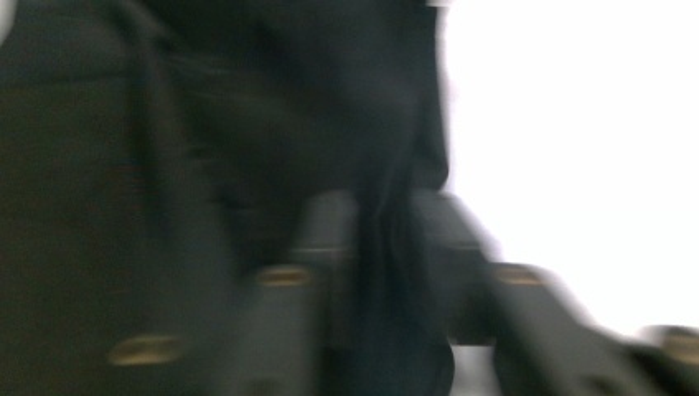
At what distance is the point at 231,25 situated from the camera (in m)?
0.171

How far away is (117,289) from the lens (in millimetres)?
132

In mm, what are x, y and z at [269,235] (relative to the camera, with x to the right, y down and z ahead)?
(-30, 14, 139)

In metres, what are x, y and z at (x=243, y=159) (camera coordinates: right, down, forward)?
(-0.045, -0.017, 0.153)

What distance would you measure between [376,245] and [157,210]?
3.78 inches

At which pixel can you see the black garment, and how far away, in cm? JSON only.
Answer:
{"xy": [167, 124], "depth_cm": 16.5}

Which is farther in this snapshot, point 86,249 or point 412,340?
point 86,249

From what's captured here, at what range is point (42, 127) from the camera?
17.3 centimetres

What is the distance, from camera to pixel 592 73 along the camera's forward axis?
5.35 inches

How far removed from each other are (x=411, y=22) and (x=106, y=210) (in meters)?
0.157

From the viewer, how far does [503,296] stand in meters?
0.065

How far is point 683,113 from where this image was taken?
0.407ft

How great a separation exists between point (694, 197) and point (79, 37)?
273 mm

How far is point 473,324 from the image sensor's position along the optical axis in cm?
7.5

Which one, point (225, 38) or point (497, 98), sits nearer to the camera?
point (497, 98)

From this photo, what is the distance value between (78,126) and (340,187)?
13.6cm

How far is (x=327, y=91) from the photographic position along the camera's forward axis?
150 mm
